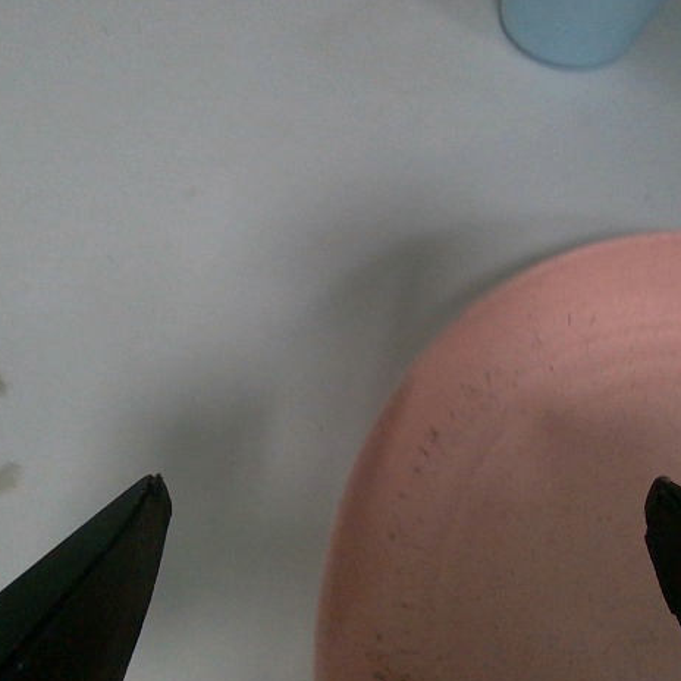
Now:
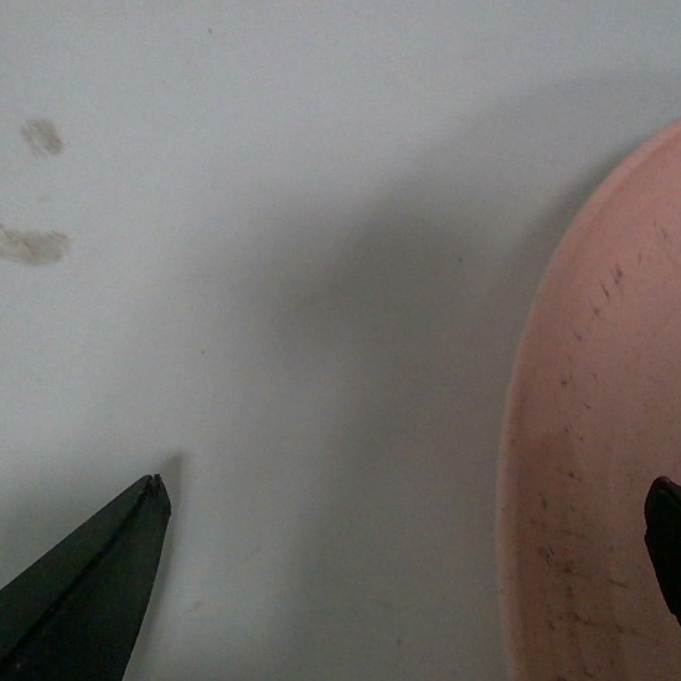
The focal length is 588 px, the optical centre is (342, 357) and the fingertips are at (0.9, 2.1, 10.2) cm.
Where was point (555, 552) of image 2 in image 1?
[390, 670]
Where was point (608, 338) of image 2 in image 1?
[429, 490]
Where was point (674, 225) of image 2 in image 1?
[480, 379]
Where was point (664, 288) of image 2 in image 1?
[477, 434]
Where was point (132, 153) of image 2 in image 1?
[61, 383]
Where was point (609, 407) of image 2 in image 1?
[435, 543]
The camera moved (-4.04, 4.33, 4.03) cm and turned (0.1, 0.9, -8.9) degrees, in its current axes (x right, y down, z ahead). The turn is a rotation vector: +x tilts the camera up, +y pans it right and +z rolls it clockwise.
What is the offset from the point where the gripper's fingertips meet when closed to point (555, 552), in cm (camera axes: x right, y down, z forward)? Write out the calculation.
Match in image 1: (390, 670)
Lens distortion: small
Without the rotation = (390, 670) rotated by (-0.1, -0.9, 8.9) degrees = (332, 674)
Disparity in x = 332 - 555 = -223 px
Pixels from centre = 332 - 342 = -10 px
Depth = (focal length · move right - pixels from centre · move ahead) / disparity = (588 · (-4.04) - (-10) · 4.03) / (-223) = (-2375.52 - (-40.3)) / (-223) = -2335.22 / (-223) = 10.5 cm
Right of the camera = (x - centre x) · depth / focal length = (555 - 342) · 10.5 / 588 = 3.8 cm
Down from the camera = (y - centre y) · depth / focal length = (552 - 357) · 10.5 / 588 = 3.5 cm
From the fingertips = (right, down, depth) - fingertips = (3.8, 3.5, 10.5) - (0.9, 2.1, 10.2) = (2.9, 1.4, 0.3) cm
Between the fingers? maybe
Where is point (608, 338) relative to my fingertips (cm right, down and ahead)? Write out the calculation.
Match in image 1: (429, 490)
Lens distortion: small
Without the rotation = (429, 490) rotated by (-0.1, -0.9, 8.9) degrees = (398, 502)
Disparity in x = 398 - 608 = -210 px
Pixels from centre = 398 - 342 = 56 px
Depth = (focal length · move right - pixels from centre · move ahead) / disparity = (588 · (-4.04) - 56 · 4.03) / (-210) = (-2375.52 - 225.68) / (-210) = -2601.2 / (-210) = 12.4 cm
Right of the camera = (x - centre x) · depth / focal length = (608 - 342) · 12.4 / 588 = 5.6 cm
Down from the camera = (y - centre y) · depth / focal length = (338 - 357) · 12.4 / 588 = -0.4 cm
From the fingertips = (right, down, depth) - fingertips = (5.6, -0.4, 12.4) - (0.9, 2.1, 10.2) = (4.7, -2.5, 2.2) cm
Between the fingers? no
